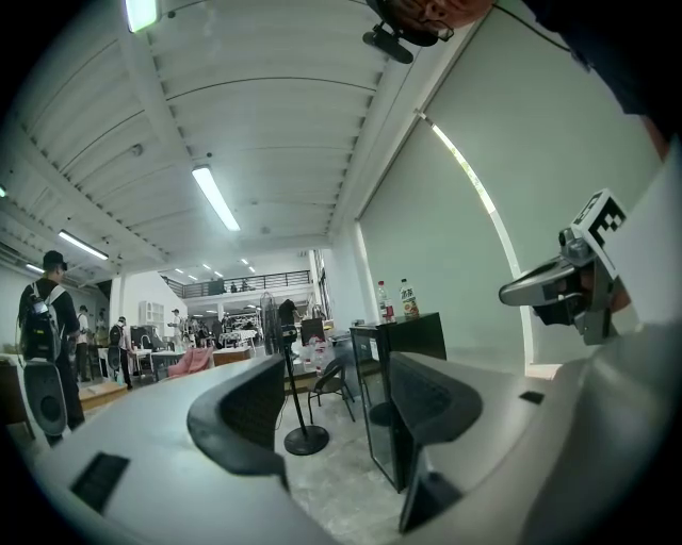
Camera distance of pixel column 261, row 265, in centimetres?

447.8 centimetres

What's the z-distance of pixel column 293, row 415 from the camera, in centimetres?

153.1 centimetres

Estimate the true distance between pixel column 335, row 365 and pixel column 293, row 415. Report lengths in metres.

0.812 metres

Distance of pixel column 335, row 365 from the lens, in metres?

1.882 metres

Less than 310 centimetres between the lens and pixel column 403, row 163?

Yes

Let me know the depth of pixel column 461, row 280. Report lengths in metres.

0.985 metres

